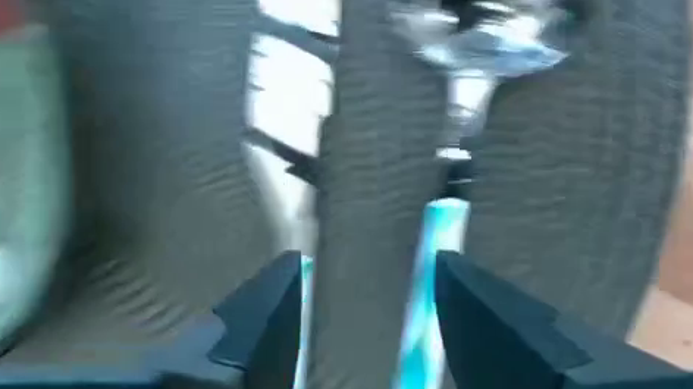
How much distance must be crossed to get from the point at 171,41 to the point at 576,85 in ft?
0.35

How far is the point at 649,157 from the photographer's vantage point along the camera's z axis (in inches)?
4.45

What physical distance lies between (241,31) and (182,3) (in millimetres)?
19

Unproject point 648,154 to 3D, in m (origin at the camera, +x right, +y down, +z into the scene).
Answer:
(0.070, -0.009, 0.113)

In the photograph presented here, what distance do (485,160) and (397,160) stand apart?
22 millimetres

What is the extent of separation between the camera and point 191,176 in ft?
0.48

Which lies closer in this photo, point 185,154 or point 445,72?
point 445,72

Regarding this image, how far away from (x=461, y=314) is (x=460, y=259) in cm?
1.4

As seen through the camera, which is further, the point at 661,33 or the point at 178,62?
the point at 178,62

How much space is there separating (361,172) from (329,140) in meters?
0.01

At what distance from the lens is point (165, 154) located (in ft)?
0.48

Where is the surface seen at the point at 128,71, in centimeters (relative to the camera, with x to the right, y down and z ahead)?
(-6.6, -3.7, 14.0)

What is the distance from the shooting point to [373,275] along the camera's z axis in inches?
5.50

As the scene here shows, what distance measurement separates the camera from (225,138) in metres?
0.14

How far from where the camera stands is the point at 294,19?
12.2 centimetres

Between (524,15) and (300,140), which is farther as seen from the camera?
(300,140)

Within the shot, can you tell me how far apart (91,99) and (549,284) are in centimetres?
14.5

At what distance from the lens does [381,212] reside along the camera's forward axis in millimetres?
133

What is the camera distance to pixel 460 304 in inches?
3.54

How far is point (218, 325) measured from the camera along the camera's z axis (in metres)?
0.07

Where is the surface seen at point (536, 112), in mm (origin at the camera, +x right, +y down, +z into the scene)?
(46, -20, 116)
